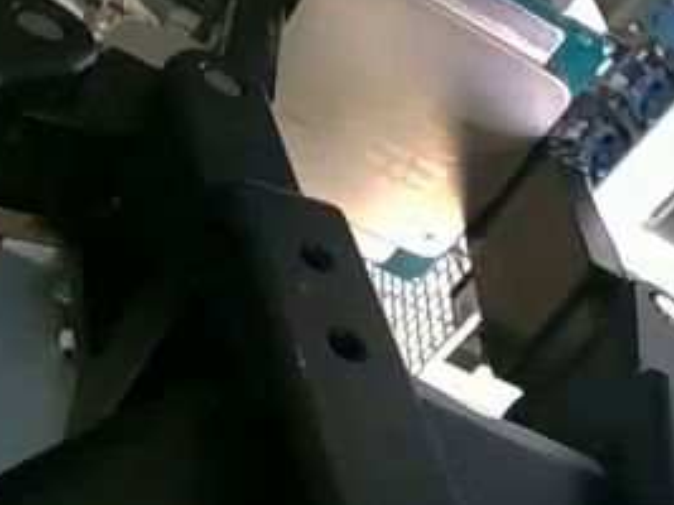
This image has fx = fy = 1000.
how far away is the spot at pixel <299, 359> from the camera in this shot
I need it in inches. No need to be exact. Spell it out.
three inches
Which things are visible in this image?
Black gripper parts with holes, a shiny metal plate with green edges, a patterned light-coloured surface and some electronic components are visible.
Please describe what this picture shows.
A close-up view from a gripper shows its black jaws around a shiny metal plate with a green edge, with electronic components in the background.
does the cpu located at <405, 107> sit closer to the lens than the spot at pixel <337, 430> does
no
